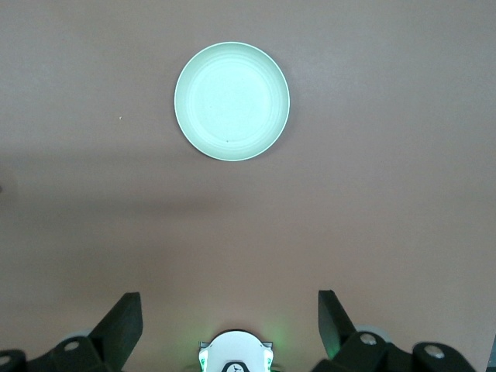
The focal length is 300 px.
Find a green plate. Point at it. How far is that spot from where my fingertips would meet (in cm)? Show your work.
Where the fingertips would meet: pixel (230, 296), depth ≈ 16.4 cm
Green plate: pixel (231, 97), depth ≈ 60.2 cm
Forward = object depth − fingertip depth = 60.2 − 16.4 = 43.8 cm
Right of the fingertips ≈ -2.7 cm
Down from the fingertips ≈ -24.0 cm
Straight-line distance = √(forward² + right² + down²) = √(43.8² + (-2.7)² + (-24.0)²) = 50.0 cm
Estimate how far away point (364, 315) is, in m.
0.743
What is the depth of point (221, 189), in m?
0.652
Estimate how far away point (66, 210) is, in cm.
65.8
